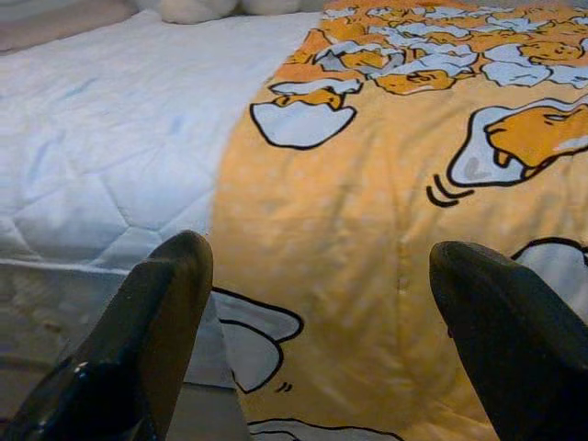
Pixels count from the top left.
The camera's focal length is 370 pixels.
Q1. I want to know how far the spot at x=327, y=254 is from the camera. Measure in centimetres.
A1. About 35.6 centimetres

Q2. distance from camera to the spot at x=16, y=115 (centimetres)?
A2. About 57.2 centimetres

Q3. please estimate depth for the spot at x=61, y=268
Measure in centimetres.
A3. About 41.3 centimetres

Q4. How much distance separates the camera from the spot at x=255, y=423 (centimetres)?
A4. About 48.9 centimetres

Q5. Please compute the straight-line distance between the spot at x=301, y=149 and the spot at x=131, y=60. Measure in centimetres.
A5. About 62.3 centimetres

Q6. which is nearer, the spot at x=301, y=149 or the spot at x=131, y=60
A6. The spot at x=301, y=149

